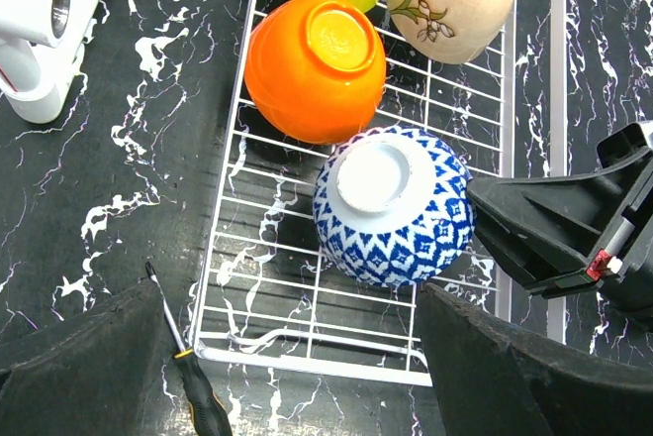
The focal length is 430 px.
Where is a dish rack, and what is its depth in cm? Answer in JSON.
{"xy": [269, 270], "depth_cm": 35.9}
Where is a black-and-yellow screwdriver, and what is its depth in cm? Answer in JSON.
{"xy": [211, 421], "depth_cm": 30.5}
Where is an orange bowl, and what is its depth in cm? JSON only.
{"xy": [316, 54], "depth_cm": 28.8}
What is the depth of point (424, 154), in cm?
26.5
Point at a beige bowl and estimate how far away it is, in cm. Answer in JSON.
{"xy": [449, 29], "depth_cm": 35.8}
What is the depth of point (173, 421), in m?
0.319
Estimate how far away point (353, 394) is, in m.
0.366
